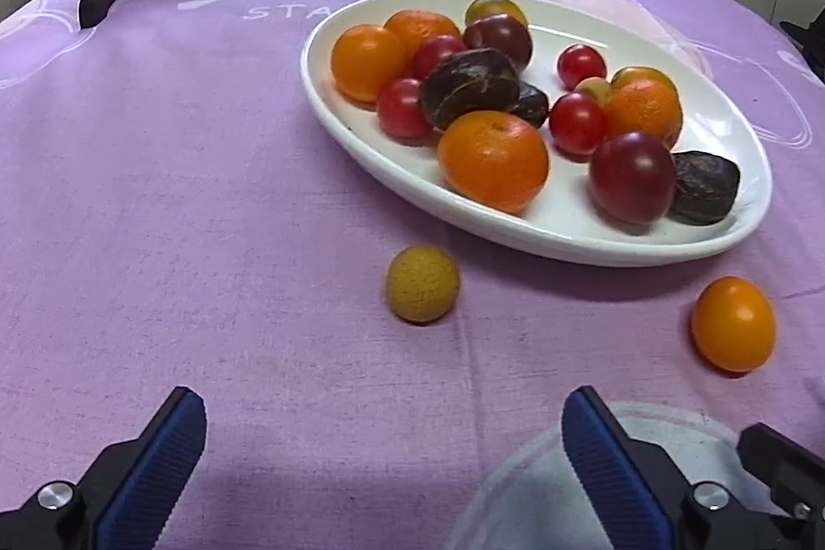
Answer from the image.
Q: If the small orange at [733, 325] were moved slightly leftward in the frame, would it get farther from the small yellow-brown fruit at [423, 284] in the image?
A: No.
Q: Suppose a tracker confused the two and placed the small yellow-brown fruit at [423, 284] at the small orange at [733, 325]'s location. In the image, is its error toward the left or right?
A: Right.
